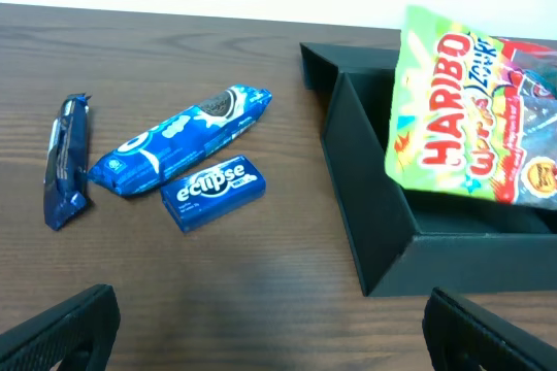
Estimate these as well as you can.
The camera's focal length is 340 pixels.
Depth reading at the Haribo packet seen at (485, 144)? Round it. Tell me briefly. I'd say 22 centimetres.
How far apart sideways are the gripper tips and the Haribo packet seen at (485, 144), and in what direction? Round it. Tell me briefly. 14 centimetres right, more or less.
Q: how far are the fingertips from the thin blue packet seen at (134, 169)? Round it. Tell me briefly. About 19 centimetres.
